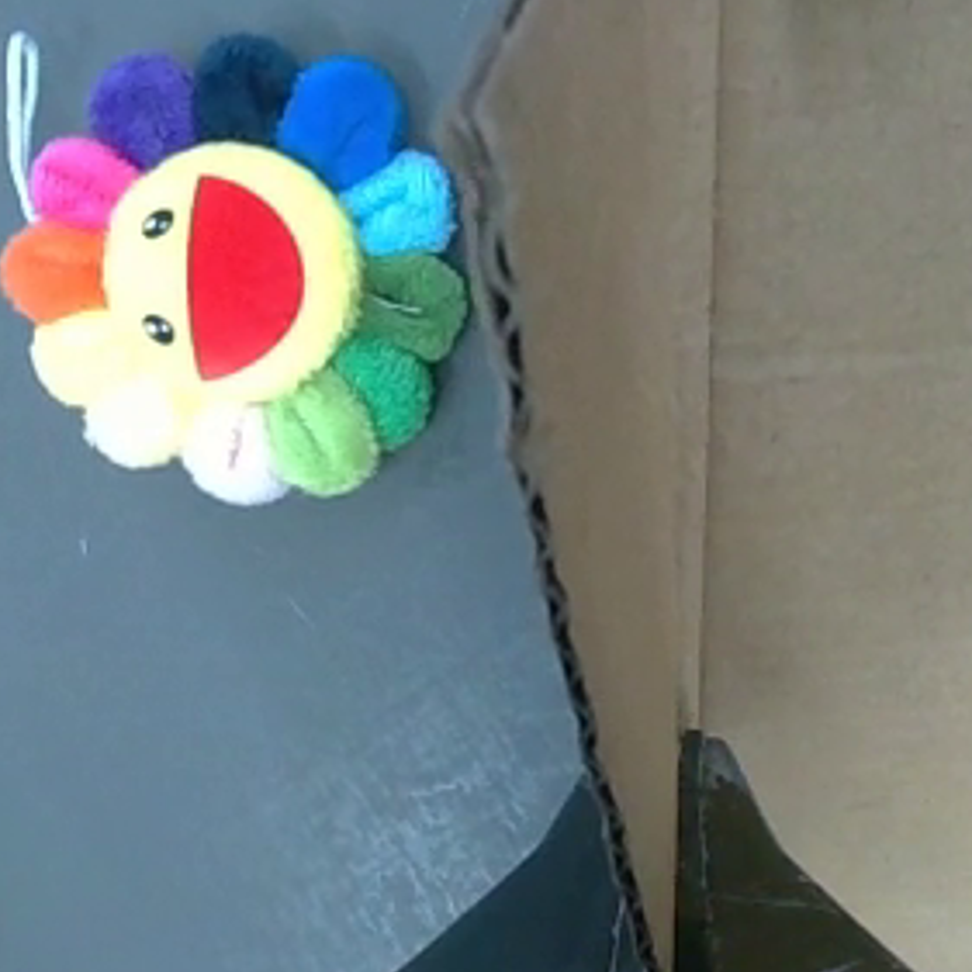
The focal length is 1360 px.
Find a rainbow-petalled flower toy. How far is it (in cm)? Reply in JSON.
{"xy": [223, 268], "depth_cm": 20.5}
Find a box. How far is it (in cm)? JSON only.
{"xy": [956, 143], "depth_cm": 18.3}
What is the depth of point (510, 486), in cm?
22.0
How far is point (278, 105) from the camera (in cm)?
20.7
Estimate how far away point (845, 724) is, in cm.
19.4
